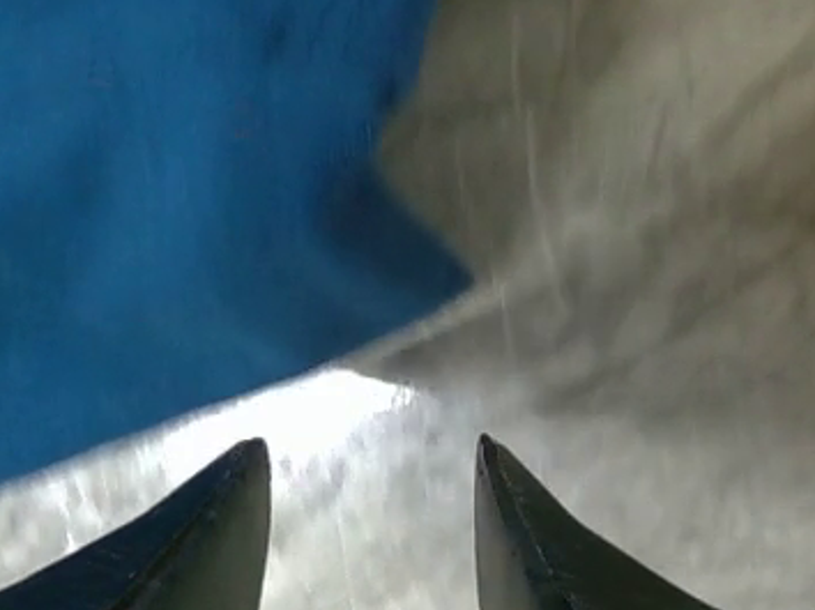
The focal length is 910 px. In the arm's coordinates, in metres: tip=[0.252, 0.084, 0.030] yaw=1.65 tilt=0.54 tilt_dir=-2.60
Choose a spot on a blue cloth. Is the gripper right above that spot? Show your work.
Blue cloth: at (21, 88)
Going straight down, the gripper lands at: (403, 411)
Offset right in the image ≈ -0.063 m
Offset up in the image ≈ 0.058 m
Image right, in the arm's axes = (cos(yaw), sin(yaw)) = (cos(1.65), sin(1.65)) = (-0.079, 0.997)
Image up, in the arm's axes = (-sin(yaw), cos(yaw)) = (-0.997, -0.079)
Move = offset right · image right + offset up · image up = -0.063 · (-0.079, 0.997) + 0.058 · (-0.997, -0.079) = (-0.053, -0.067) m
New position = tip + move = (0.252, 0.084) + (-0.053, -0.067) = (0.199, 0.017) m
Length of the move = √((-0.053)² + (-0.067)²) = 0.085 m
Lined up (within 0.02 m)? 0.085 ≥ 0.02, so no
